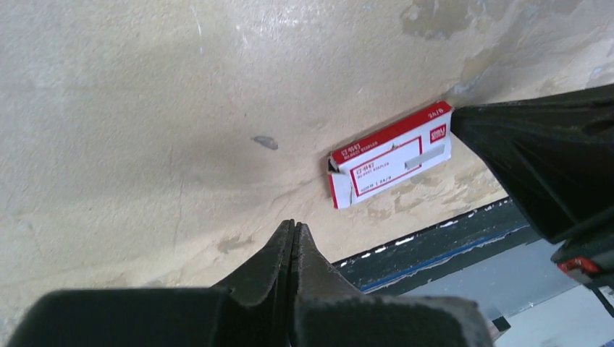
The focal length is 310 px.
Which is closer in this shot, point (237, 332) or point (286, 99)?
point (237, 332)

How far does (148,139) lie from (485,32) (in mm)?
162

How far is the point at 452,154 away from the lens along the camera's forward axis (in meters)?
0.209

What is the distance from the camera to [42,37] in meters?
0.092

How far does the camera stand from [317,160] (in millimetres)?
168

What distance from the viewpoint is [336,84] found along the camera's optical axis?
139mm

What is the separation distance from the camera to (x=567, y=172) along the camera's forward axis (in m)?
0.133

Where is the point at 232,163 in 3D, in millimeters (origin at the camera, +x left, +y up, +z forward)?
(38, 6, 149)

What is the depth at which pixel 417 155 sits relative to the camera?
17.6 centimetres

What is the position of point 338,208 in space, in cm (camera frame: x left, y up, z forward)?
(-1.6, -1.9, 18.7)

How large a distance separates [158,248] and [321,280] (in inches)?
5.00

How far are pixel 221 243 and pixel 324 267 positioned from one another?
11.5 centimetres

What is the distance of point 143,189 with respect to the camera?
0.461 ft

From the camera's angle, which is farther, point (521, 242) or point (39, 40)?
point (521, 242)

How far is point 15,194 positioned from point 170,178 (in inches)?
2.22

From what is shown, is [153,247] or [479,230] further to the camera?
[479,230]

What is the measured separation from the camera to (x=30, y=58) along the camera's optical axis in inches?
3.70

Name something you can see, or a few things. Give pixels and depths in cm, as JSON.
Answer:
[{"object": "box", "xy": [392, 157], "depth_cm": 17.0}]
